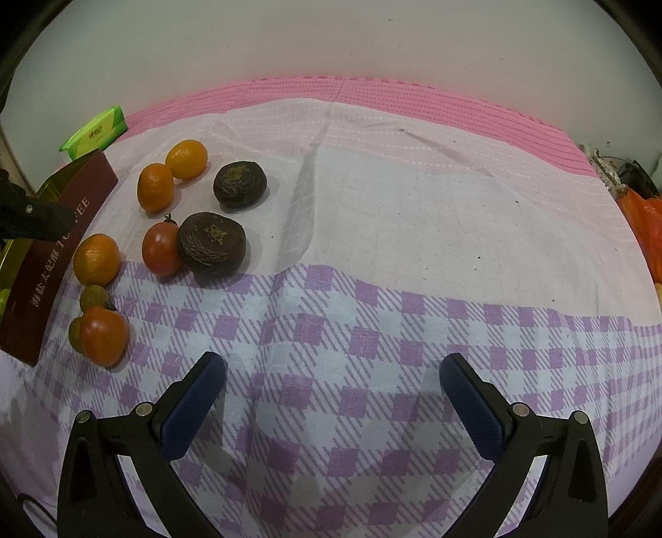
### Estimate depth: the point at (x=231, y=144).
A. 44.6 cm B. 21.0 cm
B.

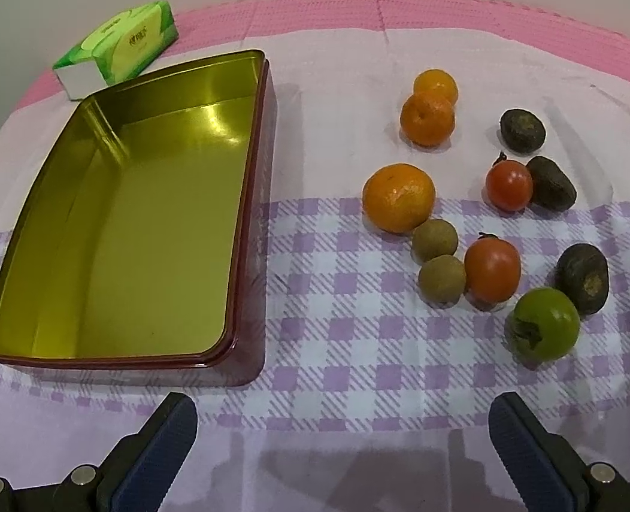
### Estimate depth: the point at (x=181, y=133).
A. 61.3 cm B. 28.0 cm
B.

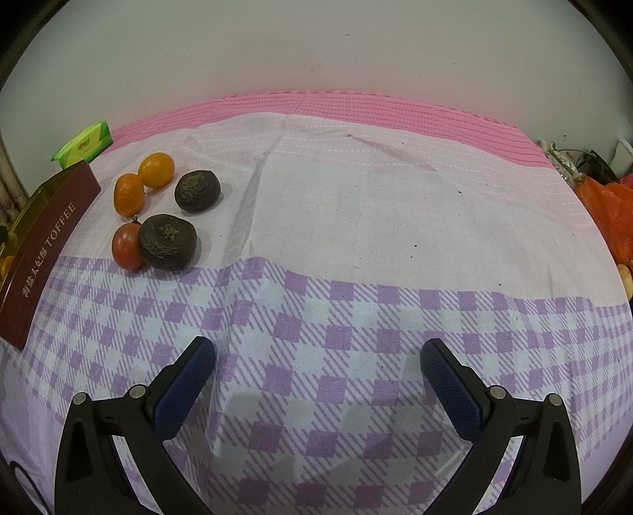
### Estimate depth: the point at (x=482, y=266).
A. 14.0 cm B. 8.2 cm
A.

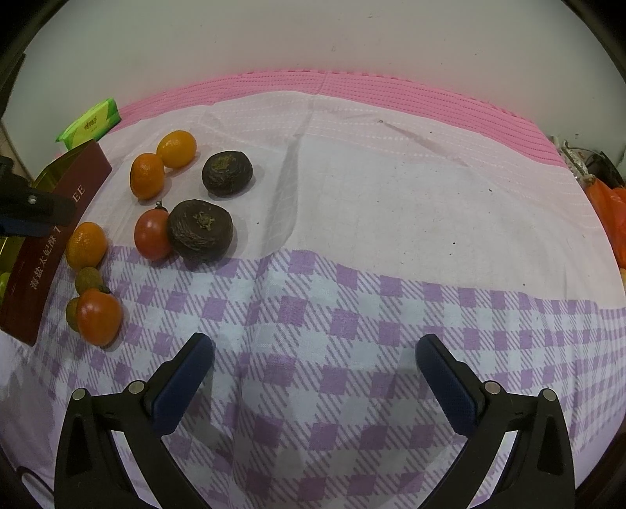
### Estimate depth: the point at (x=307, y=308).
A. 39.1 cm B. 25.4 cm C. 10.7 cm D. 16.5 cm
C.

